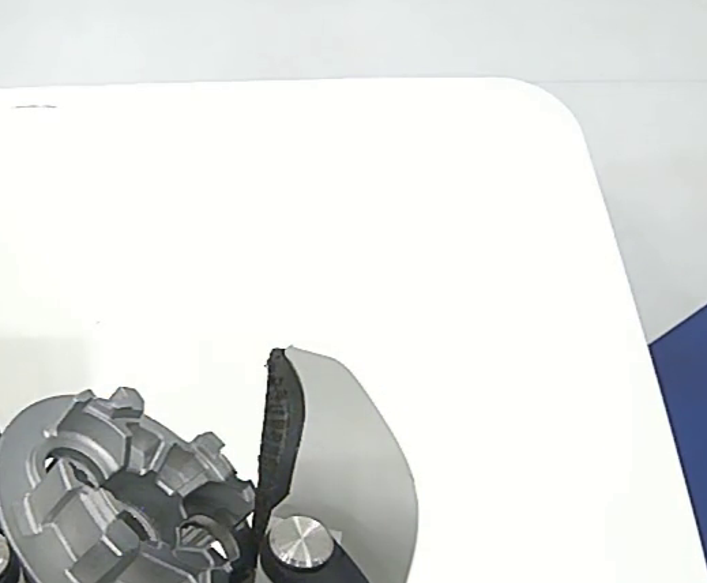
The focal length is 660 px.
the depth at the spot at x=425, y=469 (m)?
0.35 meters
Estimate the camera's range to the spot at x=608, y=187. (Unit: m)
1.42 meters
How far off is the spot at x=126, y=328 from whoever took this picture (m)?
0.36 meters
